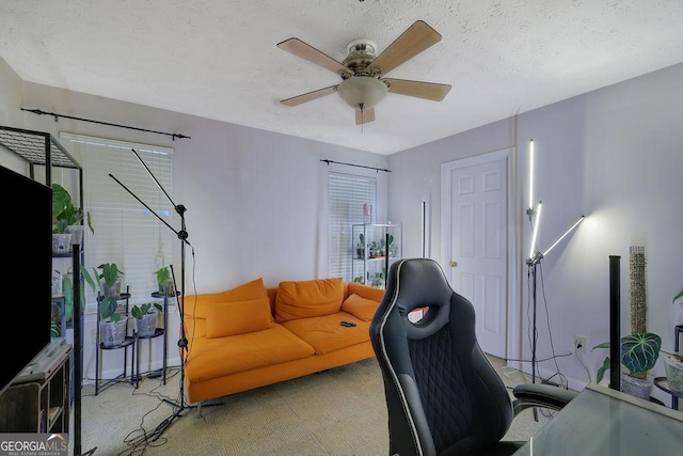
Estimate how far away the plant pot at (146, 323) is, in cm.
263.1
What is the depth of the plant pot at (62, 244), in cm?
194.7
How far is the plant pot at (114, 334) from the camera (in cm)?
244.3
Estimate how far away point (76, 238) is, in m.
2.020
